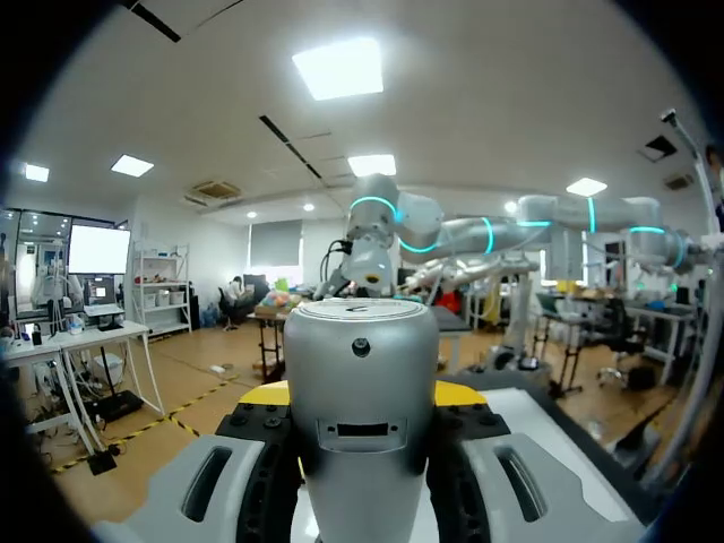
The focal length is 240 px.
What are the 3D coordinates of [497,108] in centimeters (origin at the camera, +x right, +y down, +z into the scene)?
(121.5, -161.4, 156.9)

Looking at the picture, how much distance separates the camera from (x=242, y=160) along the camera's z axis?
258.1cm

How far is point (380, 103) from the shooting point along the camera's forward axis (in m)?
1.757

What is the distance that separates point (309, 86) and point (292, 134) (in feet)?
2.952

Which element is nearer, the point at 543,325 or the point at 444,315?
the point at 444,315

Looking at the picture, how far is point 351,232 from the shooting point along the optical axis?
0.463m

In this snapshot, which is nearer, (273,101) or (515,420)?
(515,420)

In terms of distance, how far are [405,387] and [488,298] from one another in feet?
15.121

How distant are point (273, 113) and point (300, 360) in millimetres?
2512

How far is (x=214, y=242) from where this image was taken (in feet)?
15.329

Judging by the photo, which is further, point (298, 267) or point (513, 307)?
point (298, 267)

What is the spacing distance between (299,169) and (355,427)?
3583mm

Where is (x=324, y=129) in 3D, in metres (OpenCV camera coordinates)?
(-0.465, -1.609, 2.173)

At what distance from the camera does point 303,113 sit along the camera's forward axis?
1.850 metres

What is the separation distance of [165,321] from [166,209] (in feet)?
7.236

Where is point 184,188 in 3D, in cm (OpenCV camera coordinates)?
(-312.8, -157.0, 300.1)

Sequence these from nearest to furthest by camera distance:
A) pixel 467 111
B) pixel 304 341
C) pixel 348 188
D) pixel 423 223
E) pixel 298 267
pixel 304 341
pixel 423 223
pixel 467 111
pixel 348 188
pixel 298 267

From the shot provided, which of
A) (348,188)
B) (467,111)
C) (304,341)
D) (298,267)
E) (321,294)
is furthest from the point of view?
(298,267)

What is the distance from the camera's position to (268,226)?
5.183 metres

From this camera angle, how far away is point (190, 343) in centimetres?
307.3

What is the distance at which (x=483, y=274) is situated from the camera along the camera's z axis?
1.455 metres

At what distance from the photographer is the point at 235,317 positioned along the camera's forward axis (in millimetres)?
4564

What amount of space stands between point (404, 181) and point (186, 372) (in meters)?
4.153
